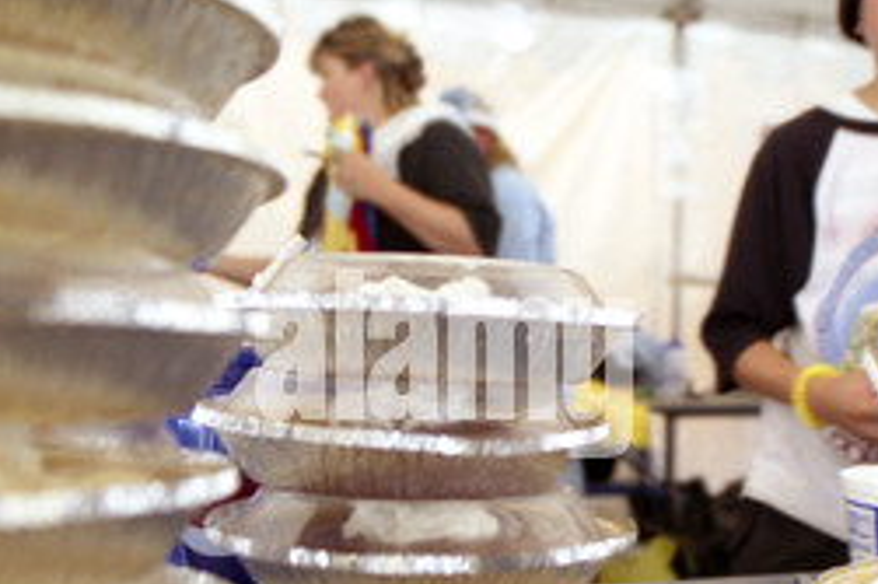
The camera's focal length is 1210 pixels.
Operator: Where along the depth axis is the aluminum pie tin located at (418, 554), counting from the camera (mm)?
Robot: I'd say 592 mm.
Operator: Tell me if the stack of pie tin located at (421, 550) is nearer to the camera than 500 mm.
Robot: No
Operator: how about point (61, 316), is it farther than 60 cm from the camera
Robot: No
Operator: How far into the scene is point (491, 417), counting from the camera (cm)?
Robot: Point (491, 417) sits about 63.5 cm away.
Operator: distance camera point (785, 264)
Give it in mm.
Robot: Looks like 1499 mm.
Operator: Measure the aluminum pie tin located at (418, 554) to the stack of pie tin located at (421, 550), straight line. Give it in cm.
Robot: About 1.3 cm.
